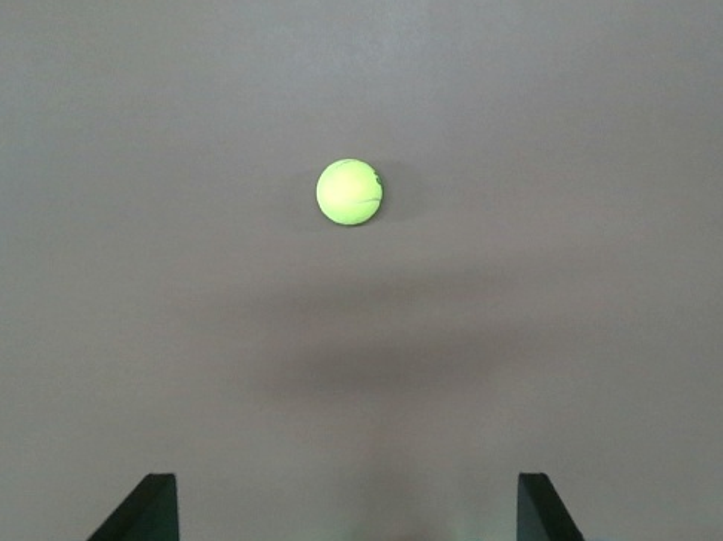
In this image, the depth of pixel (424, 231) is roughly 62 cm.
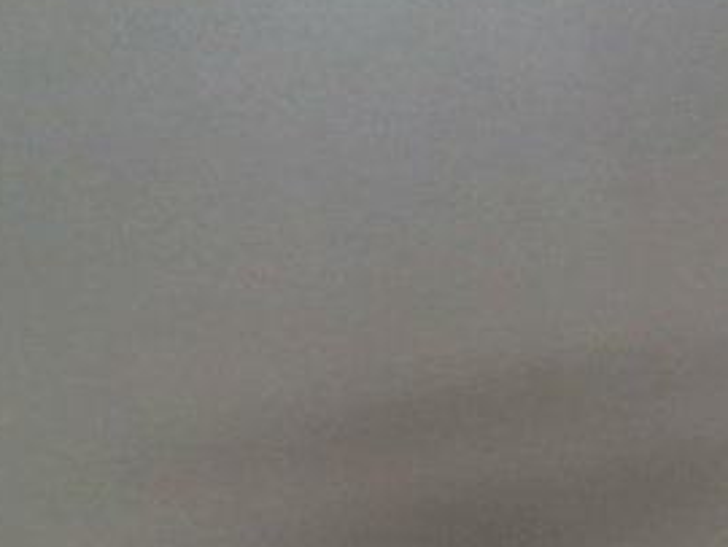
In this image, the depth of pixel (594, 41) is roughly 61 cm.
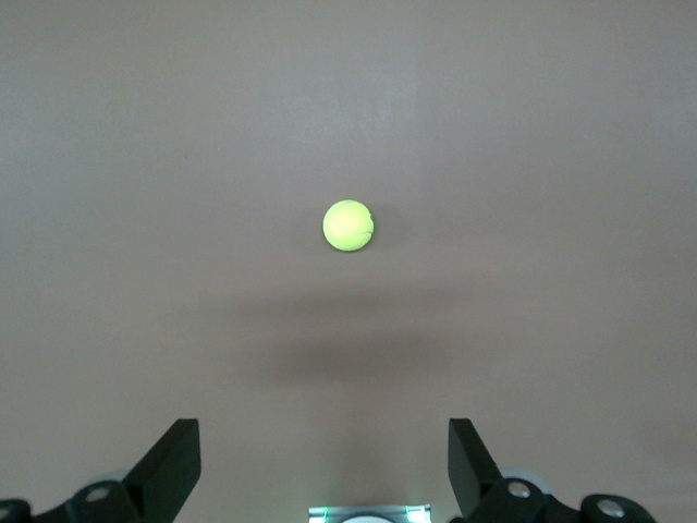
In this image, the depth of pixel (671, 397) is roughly 62 cm.
